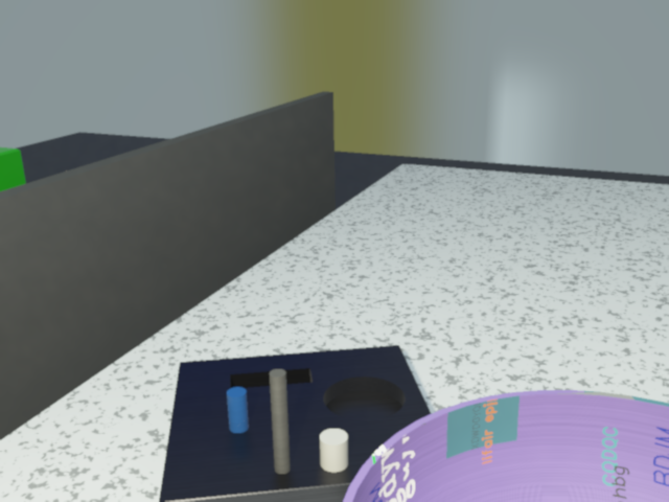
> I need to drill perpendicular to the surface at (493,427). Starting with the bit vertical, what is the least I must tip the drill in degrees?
Approximately 85 deg
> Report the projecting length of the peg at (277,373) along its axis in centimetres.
Approximately 6 cm
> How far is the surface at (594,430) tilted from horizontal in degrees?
Approximately 85 deg
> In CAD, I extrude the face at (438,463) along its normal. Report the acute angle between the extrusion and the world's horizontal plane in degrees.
Approximately 11 deg
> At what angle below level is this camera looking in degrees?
Approximately 20 deg
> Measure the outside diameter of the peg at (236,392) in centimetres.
Approximately 1 cm
